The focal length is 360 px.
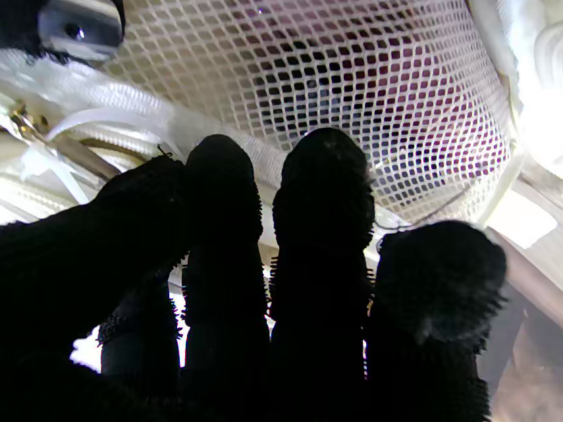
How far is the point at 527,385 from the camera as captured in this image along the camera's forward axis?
483 mm

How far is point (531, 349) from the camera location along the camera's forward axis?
481 mm

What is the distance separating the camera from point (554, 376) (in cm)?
48.5

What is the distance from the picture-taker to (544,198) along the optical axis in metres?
0.259

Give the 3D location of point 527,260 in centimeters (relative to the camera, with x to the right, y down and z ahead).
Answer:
(29.3, 6.0, 47.0)

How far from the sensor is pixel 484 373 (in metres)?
0.478

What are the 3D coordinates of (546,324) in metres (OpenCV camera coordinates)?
(0.324, 0.141, 0.481)

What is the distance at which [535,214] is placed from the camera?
0.304m

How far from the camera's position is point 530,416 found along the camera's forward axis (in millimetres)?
486

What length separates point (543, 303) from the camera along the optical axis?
1.571 feet

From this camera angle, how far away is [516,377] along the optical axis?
482 mm

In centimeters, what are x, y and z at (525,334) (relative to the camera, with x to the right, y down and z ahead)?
(29.9, 15.3, 48.0)
